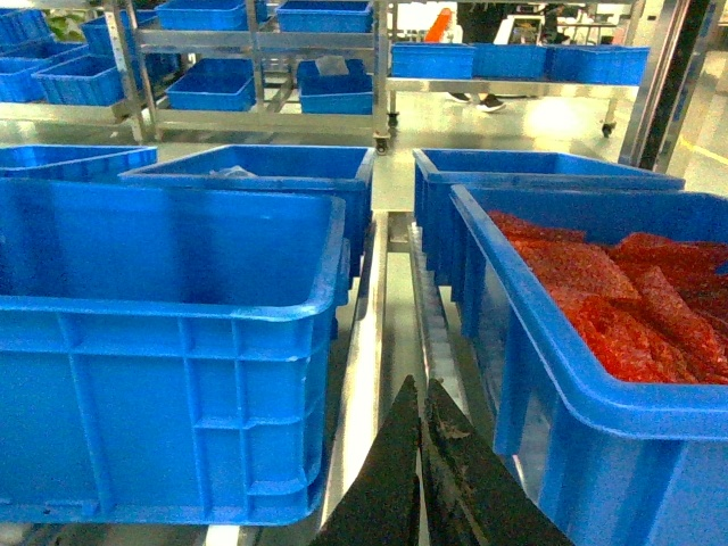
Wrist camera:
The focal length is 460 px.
What's the camera's distance to the box at (172, 342) (millimetres)?
Answer: 243 mm
What's the camera's distance to the point at (84, 439) (millimetres)?
Answer: 269 mm
What's the camera's distance to the point at (656, 446) (millimetres)?
Answer: 190 mm
What's the camera's distance to the point at (36, 147) (millimetres)?
Answer: 1069 mm
What's the camera's distance to the point at (152, 448) (millimetres)?
Answer: 273 mm
What's the camera's distance to the point at (276, 148) (millimetres)?
Answer: 1017 mm
Estimate how far from the lens the point at (82, 519) is. Measure in millimetres.
Answer: 284 mm
What's the z-distance of the point at (109, 341) from the camera (millimetres)?
Answer: 243 mm
